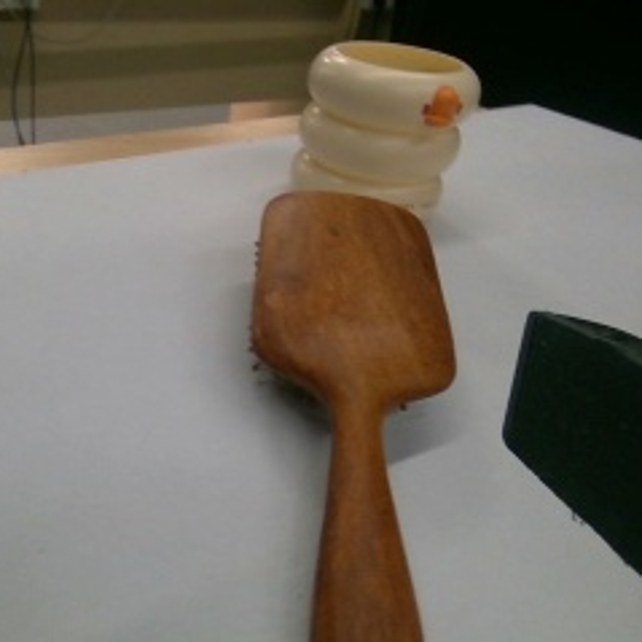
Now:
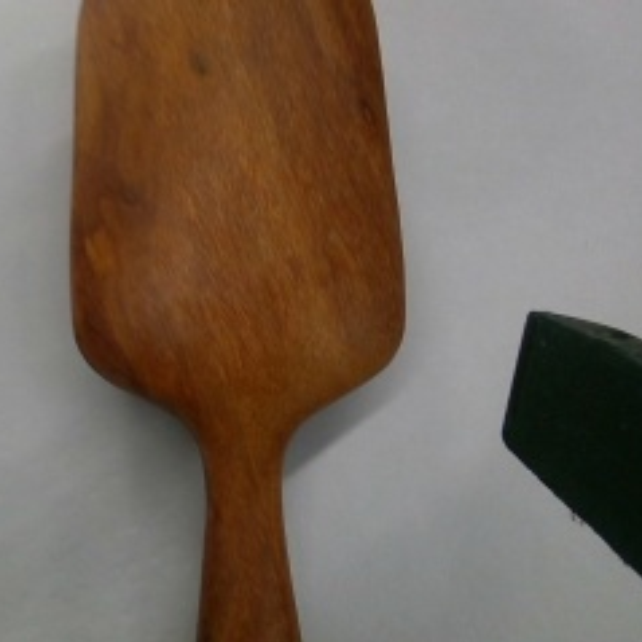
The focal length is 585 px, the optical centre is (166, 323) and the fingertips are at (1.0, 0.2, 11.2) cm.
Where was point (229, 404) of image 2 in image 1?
[351, 375]
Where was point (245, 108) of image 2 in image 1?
[360, 252]
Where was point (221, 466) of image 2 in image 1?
[345, 409]
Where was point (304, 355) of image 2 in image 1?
[397, 361]
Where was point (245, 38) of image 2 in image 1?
[359, 226]
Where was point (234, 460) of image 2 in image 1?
[354, 406]
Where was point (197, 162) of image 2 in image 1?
[333, 269]
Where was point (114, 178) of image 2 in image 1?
[284, 271]
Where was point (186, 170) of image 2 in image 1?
[327, 271]
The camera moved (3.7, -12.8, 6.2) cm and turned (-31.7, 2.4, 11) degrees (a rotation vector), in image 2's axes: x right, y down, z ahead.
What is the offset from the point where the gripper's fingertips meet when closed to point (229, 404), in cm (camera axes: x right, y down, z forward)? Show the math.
Same point in image 1: (351, 375)
Lens distortion: small
With the camera's turn undone = (351, 375) rotated by (31.7, -2.4, -11) degrees = (319, -8)
Disparity in y = -8 − 404 = -412 px
Pixels from centre = -8 − 323 = -331 px
Depth = (focal length × move down − pixels from centre × move ahead) / disparity = (585 × (-12.8) − (-331) × 6.2) / (-412) = (-7488 − (-2052.2)) / (-412) = -5435.8 / (-412) = 13.2 cm
Right of the camera = (x − centre x) × depth / focal length = (229 − 166) × 13.2 / 585 = 1.4 cm
Down from the camera = (y − centre y) × depth / focal length = (404 − 323) × 13.2 / 585 = 1.8 cm
Offset = (right, down, depth) − fingertips = (1.4, 1.8, 13.2) − (1.0, 0.2, 11.2) = (0.4, 1.6, 2.0) cm
If I closed now, would that point be between the fingertips? no
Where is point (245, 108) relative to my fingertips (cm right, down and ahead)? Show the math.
Same point in image 1: (360, 252)
Lens distortion: small
With the camera's turn undone = (360, 252) rotated by (31.7, -2.4, -11) degrees = (326, -188)
Disparity in y = -188 − 108 = -296 px
Pixels from centre = -188 − 323 = -511 px
Depth = (focal length × move down − pixels from centre × move ahead) / disparity = (585 × (-12.8) − (-511) × 6.2) / (-296) = (-7488 − (-3168.2)) / (-296) = -4319.8 / (-296) = 14.6 cm
Right of the camera = (x − centre x) × depth / focal length = (245 − 166) × 14.6 / 585 = 2.0 cm
Down from the camera = (y − centre y) × depth / focal length = (108 − 323) × 14.6 / 585 = -5.4 cm
Offset = (right, down, depth) − fingertips = (2.0, -5.4, 14.6) − (1.0, 0.2, 11.2) = (1.0, -5.6, 3.4) cm
If I closed now, would that point be between the fingertips? no
